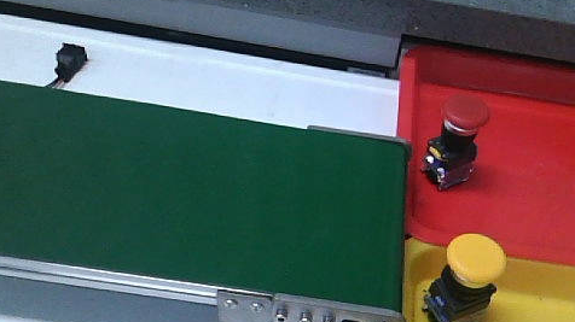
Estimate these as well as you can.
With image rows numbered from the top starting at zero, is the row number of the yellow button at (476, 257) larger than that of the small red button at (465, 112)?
yes
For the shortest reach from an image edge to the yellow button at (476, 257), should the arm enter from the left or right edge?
right
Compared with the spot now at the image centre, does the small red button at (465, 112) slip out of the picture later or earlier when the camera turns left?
earlier
